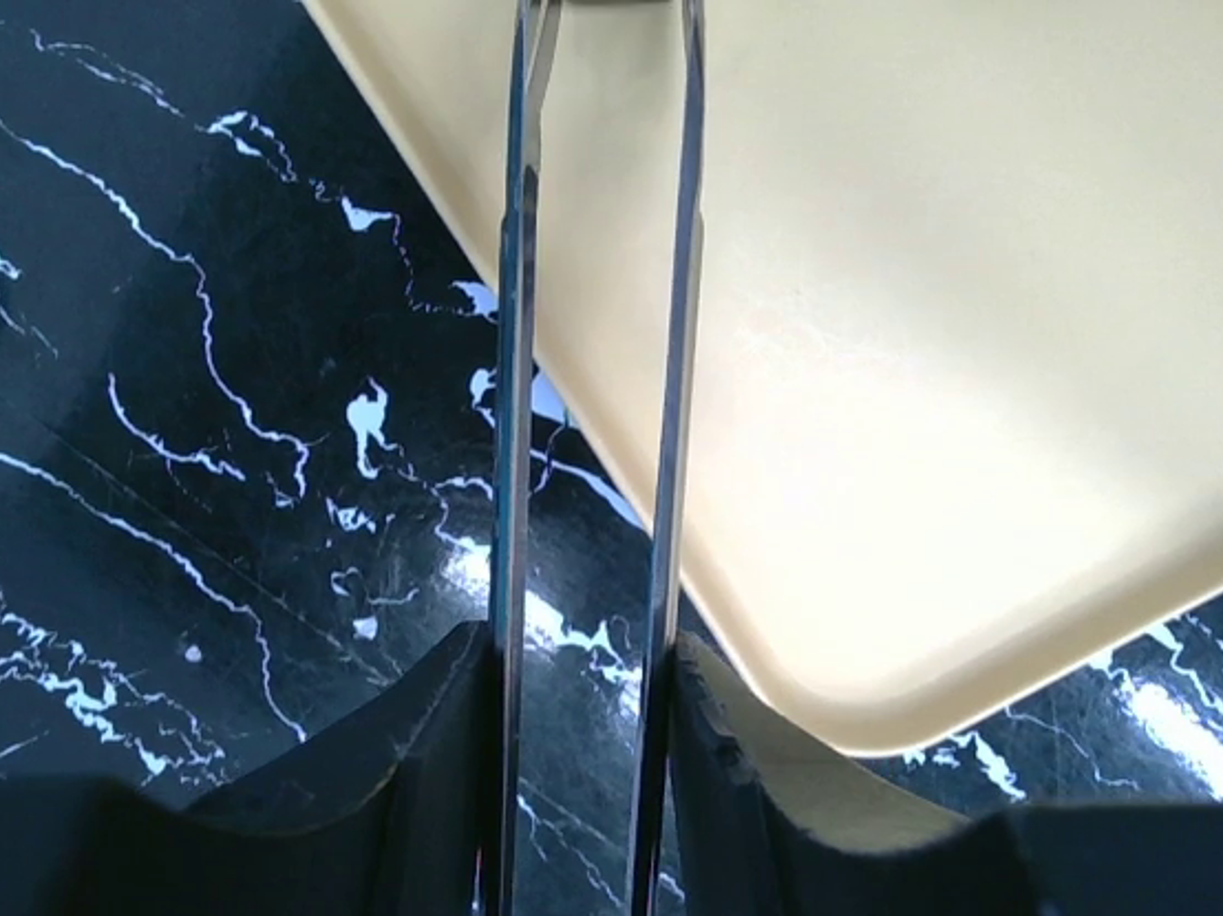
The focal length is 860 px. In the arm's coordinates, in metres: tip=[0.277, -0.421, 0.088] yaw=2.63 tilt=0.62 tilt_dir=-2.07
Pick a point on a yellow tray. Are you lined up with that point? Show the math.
Yellow tray: pixel (994, 420)
Where the gripper would land if it went straight down: (587, 543)
Offset right in the picture ~ 0.097 m
Offset up in the picture ~ 0.033 m
Picture right, in the arm's axes = (cos(yaw), sin(yaw)) = (cos(2.63), sin(2.63)) = (-0.872, 0.490)
Picture up, in the arm's axes = (-sin(yaw), cos(yaw)) = (-0.490, -0.872)
Move = offset right * picture right + offset up * picture up = 0.097 * (-0.872, 0.490) + 0.033 * (-0.490, -0.872) = (-0.101, 0.019) m
Goal = tip + move = (0.277, -0.421) + (-0.101, 0.019) = (0.176, -0.402) m
Length of the move = sqrt((-0.101)**2 + 0.019**2) = 0.103 m
Lined up (within 0.02 m)? 0.103 >= 0.02, so no
